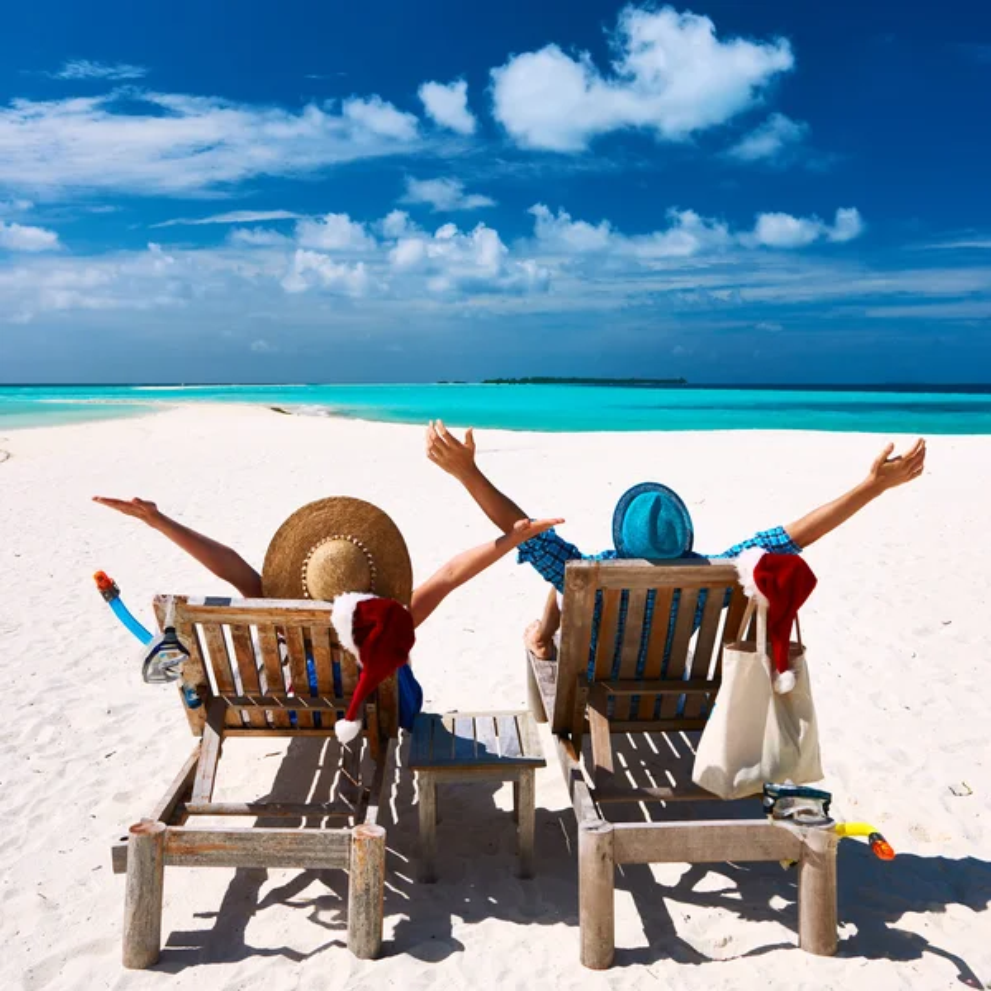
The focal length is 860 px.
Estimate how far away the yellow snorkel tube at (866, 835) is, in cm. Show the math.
Edge pixels: (836, 823), (895, 854)
Real size ≈ 23.7 cm
Apparent size = √((895 − 836)² + (854 − 823)²) = 67 px
Distance = focal length × real size ÷ apparent size = 860 × 23.7 ÷ 67 = 304.2 cm
